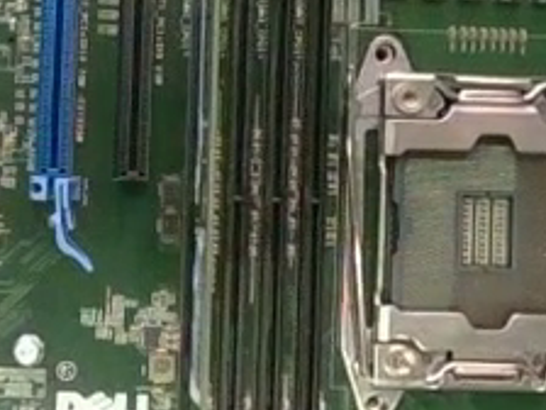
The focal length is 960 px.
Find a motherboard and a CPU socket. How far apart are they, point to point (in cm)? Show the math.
Motherboard: at (166, 84), depth ~ 26.2 cm
CPU socket: at (488, 259), depth ~ 26.0 cm
Difference in the image plane ~ 9.9 cm
Depth difference = 26.2 - 26.0 = 0.2 cm
Straight-line distance = sqrt(difference in the image plane**2 + depth difference**2) = sqrt(9.9**2 + 0.2**2) = 9.9 cm
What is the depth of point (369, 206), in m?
0.26
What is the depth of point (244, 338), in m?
0.26
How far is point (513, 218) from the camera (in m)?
0.26
